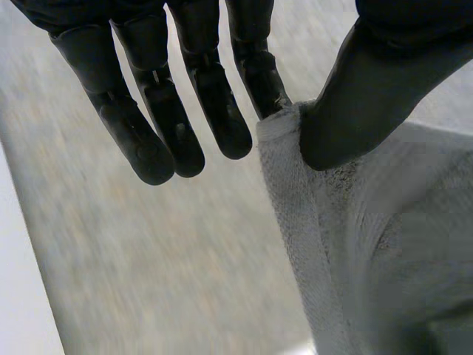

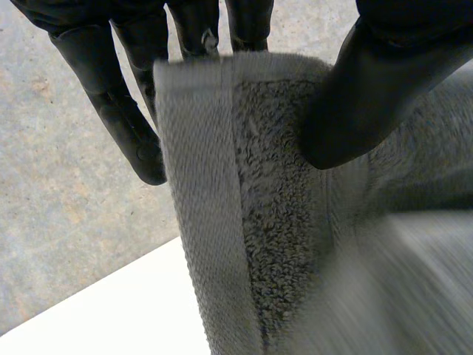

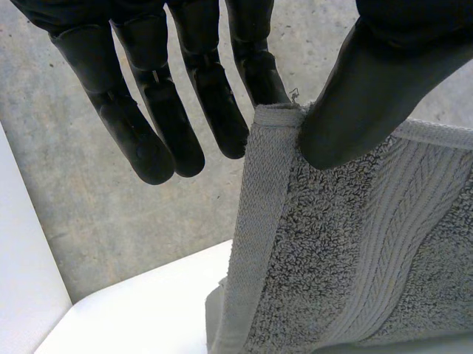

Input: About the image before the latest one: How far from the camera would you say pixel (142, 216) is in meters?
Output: Close to 0.657 meters.
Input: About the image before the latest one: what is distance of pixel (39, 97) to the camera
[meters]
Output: 0.568 meters, roughly.
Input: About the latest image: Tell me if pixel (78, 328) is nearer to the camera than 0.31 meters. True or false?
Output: False
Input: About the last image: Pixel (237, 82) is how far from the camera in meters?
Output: 0.661 meters.
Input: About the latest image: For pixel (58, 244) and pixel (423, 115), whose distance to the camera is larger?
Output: Pixel (423, 115) is the farther one.
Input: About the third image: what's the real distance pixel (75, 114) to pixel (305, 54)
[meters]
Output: Around 0.532 meters.
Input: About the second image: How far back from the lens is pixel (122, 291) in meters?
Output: Roughly 0.556 meters from the viewpoint.
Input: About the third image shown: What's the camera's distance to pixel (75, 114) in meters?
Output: Pixel (75, 114) sits about 0.596 meters away.
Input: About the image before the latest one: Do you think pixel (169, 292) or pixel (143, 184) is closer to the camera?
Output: Pixel (169, 292) is the nearer one.
